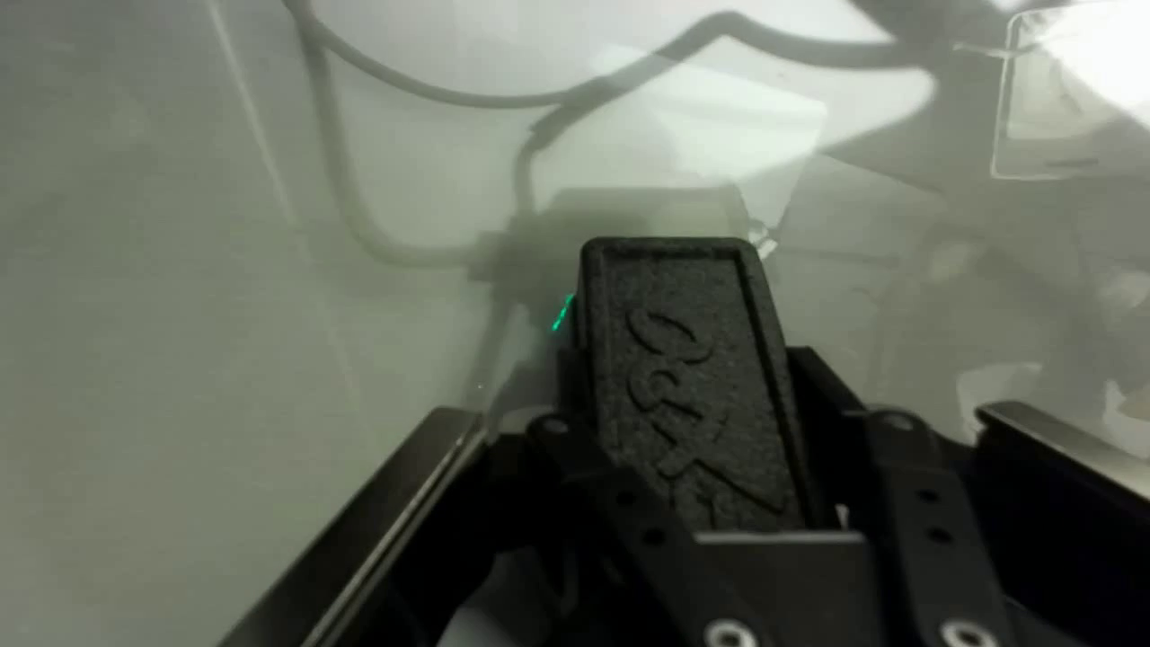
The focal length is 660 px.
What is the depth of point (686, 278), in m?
0.171
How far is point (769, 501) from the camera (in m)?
0.131
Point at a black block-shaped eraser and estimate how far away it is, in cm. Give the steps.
Location: (688, 310)
Endpoints: (587, 410), (787, 363)
Apparent size = √((787 − 587)² + (410 − 363)²) = 205 px
Physical size ≈ 4.9 cm
Distance from the camera = focal length × physical size / apparent size = 660 × 4.9 / 205 = 15.8 cm
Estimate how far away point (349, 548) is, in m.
0.090
